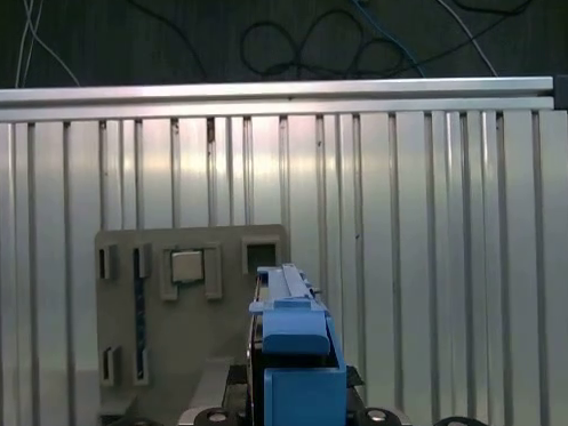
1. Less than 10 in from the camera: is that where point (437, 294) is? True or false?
false
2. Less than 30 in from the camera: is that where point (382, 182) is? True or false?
true
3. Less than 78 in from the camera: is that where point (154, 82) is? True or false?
true
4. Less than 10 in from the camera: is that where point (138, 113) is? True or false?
false
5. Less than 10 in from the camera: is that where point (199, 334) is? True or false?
false
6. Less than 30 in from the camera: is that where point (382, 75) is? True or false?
false
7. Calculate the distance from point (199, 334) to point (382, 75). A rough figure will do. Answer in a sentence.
distance from point (199, 334) to point (382, 75) is roughly 44 in
